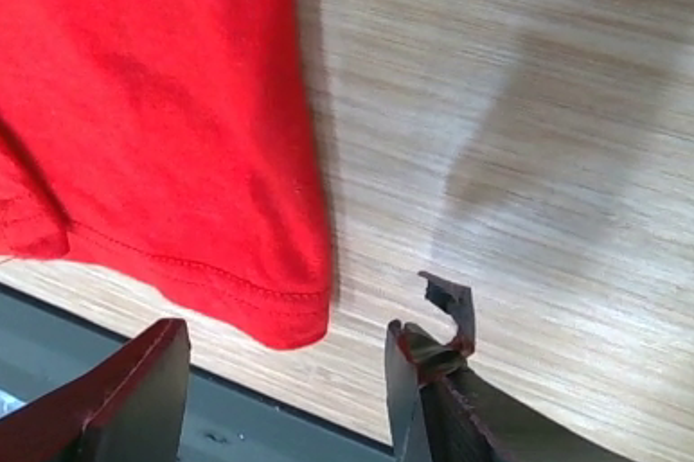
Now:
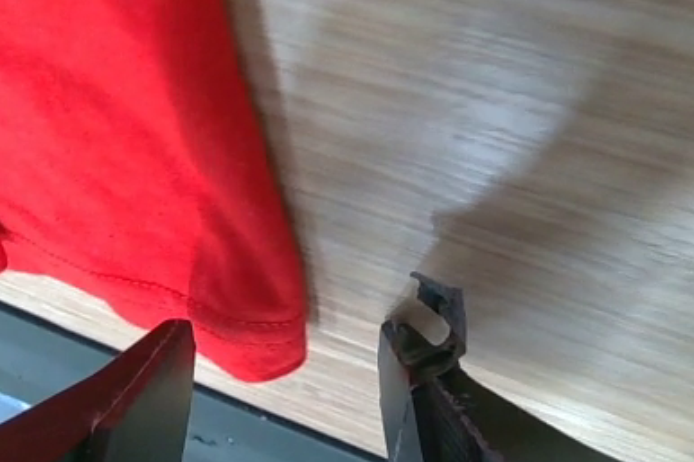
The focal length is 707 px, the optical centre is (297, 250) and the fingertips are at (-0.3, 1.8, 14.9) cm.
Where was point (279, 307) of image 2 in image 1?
[309, 280]
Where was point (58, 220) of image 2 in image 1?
[124, 207]
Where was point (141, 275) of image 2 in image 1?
[190, 256]
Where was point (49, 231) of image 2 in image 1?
[113, 217]
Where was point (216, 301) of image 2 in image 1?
[256, 275]
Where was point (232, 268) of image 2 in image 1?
[273, 245]
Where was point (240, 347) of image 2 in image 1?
[273, 317]
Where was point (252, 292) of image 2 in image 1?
[288, 266]
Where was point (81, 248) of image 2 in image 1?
[140, 232]
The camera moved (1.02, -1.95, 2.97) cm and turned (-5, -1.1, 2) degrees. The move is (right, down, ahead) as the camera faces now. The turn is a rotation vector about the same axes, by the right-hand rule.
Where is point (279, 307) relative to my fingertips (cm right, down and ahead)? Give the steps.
Match in image 1: (309, 280)
Lens distortion: small
Corrected for the turn = (309, 280) rotated by (5, 1.1, -2) degrees = (323, 218)
Disparity in y = 218 - 307 = -89 px
Pixels from centre = 218 - 250 = -32 px
Depth = (focal length * move down - pixels from centre * move ahead) / disparity = (707 * (-1.95) - (-32) * 2.97) / (-89) = (-1378.65 - (-95.04)) / (-89) = -1283.61 / (-89) = 14.4 cm
Right of the camera = (x - centre x) * depth / focal length = (279 - 297) * 14.4 / 707 = -0.4 cm
Down from the camera = (y - centre y) * depth / focal length = (307 - 250) * 14.4 / 707 = 1.2 cm
Offset = (right, down, depth) - fingertips = (-0.4, 1.2, 14.4) - (-0.3, 1.8, 14.9) = (-0.1, -0.6, -0.5) cm
Between the fingers? yes
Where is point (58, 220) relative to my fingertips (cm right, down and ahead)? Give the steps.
Match in image 1: (124, 207)
Lens distortion: small
Corrected for the turn = (124, 207) rotated by (5, 1.1, -2) degrees = (134, 151)
Disparity in x = 134 - 58 = 76 px
Pixels from centre = 134 - 297 = -163 px
Depth = (focal length * move right - pixels from centre * move ahead) / disparity = (707 * 1.02 - (-163) * 2.97) / 76 = (721.14 - (-484.11)) / 76 = 1205.25 / 76 = 15.9 cm
Right of the camera = (x - centre x) * depth / focal length = (58 - 297) * 15.9 / 707 = -5.4 cm
Down from the camera = (y - centre y) * depth / focal length = (220 - 250) * 15.9 / 707 = -0.7 cm
Offset = (right, down, depth) - fingertips = (-5.4, -0.7, 15.9) - (-0.3, 1.8, 14.9) = (-5.1, -2.5, 1.0) cm
Between the fingers? no
